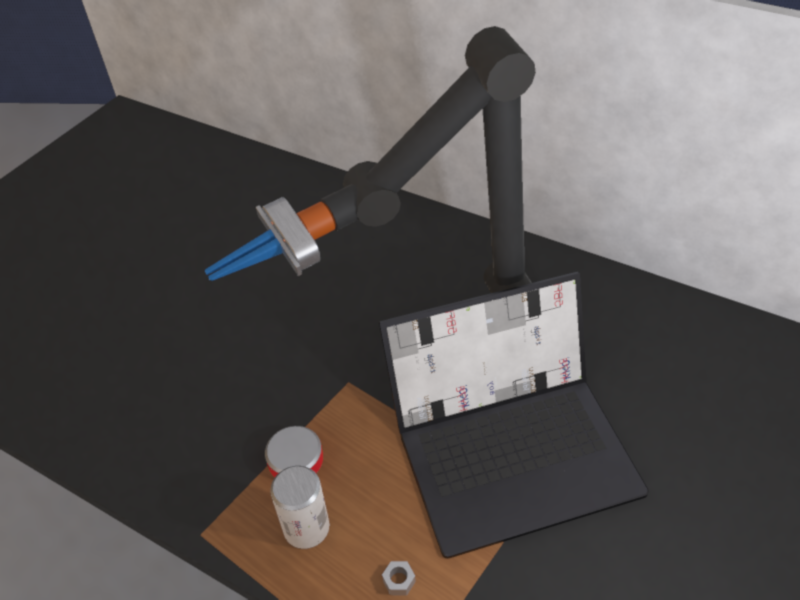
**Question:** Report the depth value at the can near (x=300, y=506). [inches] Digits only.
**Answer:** 39.4

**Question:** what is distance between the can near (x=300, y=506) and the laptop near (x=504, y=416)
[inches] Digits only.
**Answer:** 14.6

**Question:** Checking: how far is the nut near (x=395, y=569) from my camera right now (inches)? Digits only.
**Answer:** 41.3

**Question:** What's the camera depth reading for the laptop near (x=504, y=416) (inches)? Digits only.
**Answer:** 47.6

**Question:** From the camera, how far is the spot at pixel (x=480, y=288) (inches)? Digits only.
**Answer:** 55.7

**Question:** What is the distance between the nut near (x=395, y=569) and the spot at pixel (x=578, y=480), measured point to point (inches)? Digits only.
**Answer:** 11.7

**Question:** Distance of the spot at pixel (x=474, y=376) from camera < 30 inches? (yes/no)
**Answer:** No.

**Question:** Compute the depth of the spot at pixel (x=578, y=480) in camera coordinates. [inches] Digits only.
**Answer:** 44.5

